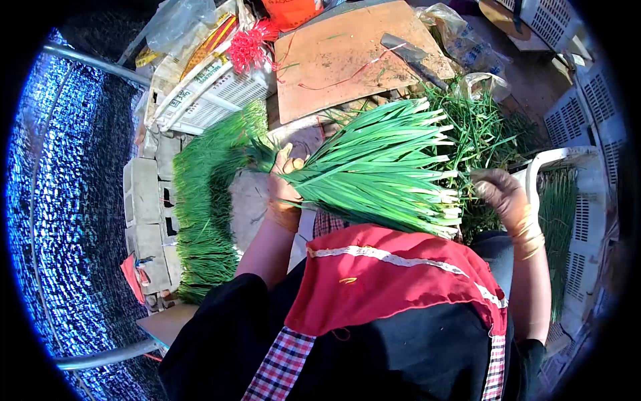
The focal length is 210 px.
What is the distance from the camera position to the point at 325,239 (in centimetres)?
22.7

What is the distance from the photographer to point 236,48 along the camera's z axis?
495 millimetres

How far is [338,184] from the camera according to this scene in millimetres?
321

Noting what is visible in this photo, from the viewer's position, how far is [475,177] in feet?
0.865

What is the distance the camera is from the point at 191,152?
1.036m

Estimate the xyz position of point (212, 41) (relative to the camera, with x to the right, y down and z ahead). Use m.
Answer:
(-0.587, -0.829, 0.762)

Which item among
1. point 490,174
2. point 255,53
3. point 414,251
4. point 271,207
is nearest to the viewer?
point 414,251

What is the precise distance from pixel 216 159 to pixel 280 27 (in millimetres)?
704

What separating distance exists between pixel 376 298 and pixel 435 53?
637 mm

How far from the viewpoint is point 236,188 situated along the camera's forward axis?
3.184ft

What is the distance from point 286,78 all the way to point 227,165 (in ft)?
1.736

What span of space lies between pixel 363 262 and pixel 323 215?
21.2cm

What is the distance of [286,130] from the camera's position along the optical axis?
0.890m

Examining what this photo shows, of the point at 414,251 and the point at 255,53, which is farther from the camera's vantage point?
the point at 255,53

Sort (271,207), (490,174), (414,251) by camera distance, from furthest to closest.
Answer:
(271,207)
(490,174)
(414,251)

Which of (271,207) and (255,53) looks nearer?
(271,207)

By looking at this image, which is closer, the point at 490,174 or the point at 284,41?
the point at 490,174

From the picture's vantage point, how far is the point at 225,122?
0.920m

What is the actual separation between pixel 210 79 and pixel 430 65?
0.780 metres

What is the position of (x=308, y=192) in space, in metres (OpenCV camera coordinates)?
(-0.021, -0.003, 0.352)

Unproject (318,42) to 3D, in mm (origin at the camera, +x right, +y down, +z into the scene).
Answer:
(-7, -529, 571)

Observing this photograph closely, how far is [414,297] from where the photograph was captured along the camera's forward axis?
12.3 centimetres

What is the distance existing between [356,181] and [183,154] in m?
1.207
